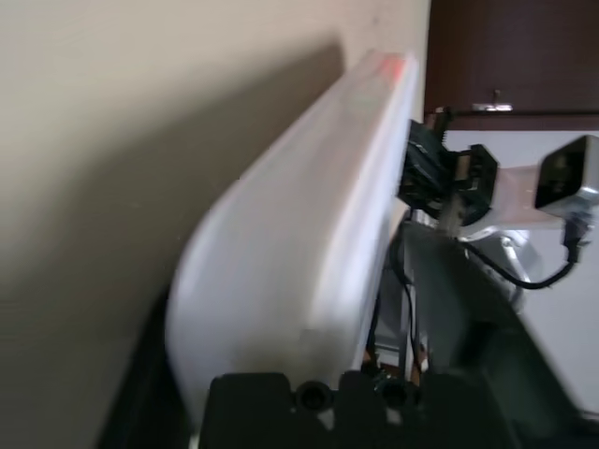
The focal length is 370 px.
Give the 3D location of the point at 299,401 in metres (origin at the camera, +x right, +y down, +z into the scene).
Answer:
(0.000, 0.029, 0.060)

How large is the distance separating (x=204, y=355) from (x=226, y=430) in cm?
2.0

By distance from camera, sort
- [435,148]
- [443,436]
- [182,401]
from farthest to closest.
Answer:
[435,148], [182,401], [443,436]

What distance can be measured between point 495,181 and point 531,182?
0.02m

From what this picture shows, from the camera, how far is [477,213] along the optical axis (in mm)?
273

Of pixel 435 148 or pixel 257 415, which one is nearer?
pixel 257 415

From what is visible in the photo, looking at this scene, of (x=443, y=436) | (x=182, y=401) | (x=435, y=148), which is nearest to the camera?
(x=443, y=436)

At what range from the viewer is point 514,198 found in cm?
26.6

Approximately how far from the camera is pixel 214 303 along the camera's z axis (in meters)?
0.08

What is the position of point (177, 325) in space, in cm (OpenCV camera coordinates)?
(-2.5, 2.1, 7.6)

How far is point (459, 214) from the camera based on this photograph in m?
0.27

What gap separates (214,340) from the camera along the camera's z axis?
7.4 cm

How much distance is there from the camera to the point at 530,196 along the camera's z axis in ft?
0.85

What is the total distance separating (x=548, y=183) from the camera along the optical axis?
0.24 meters

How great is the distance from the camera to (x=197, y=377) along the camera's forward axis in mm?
75

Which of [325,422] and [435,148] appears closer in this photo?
[325,422]

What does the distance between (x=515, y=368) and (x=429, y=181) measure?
21.2cm

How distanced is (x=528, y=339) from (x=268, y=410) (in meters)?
0.05

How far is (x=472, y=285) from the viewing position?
0.09 m

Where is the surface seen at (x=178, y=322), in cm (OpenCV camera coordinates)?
(-2.5, 2.0, 7.6)

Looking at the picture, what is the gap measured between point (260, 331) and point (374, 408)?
0.084 feet

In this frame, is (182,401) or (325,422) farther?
(182,401)

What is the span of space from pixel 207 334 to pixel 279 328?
1.5 cm
